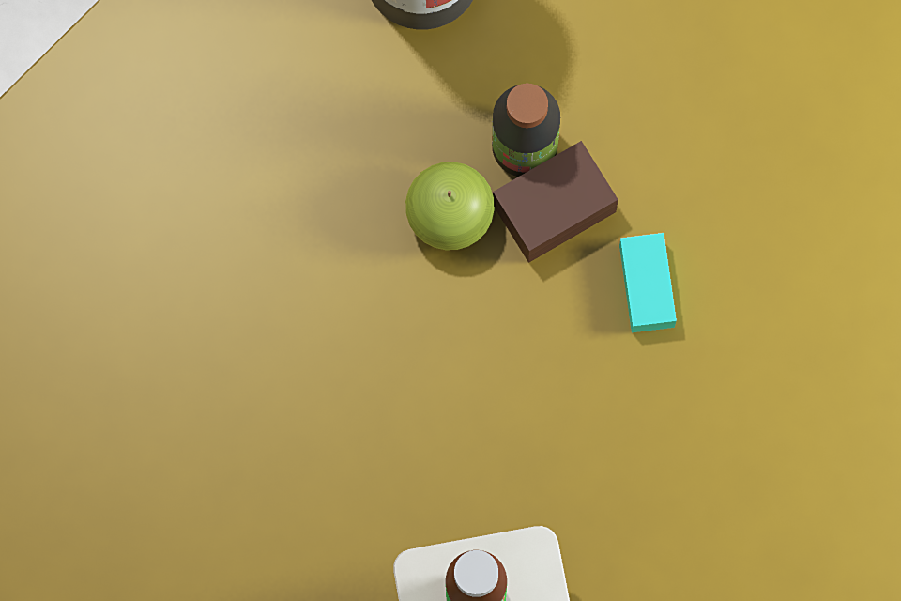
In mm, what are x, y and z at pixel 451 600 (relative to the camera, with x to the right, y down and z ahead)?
(1, 206, 2337)

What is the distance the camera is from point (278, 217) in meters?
2.560

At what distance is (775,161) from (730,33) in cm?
10.6

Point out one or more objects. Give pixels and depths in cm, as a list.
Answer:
- block [555, 201]: 252.3 cm

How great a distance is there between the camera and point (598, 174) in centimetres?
252.8

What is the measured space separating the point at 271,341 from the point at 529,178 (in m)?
0.227

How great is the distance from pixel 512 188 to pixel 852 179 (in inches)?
10.23

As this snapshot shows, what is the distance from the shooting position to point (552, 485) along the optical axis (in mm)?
2513

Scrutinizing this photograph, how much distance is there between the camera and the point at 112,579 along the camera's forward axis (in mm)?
2499

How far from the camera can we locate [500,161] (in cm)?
255.5

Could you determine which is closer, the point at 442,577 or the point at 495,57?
the point at 442,577

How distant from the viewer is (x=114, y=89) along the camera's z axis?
2.584 m

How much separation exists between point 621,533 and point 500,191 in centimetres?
26.9

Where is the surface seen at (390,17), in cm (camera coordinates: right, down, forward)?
(-4.5, -21.5, 258.6)

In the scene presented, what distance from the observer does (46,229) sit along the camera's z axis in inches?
100.76

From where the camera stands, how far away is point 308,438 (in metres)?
2.522
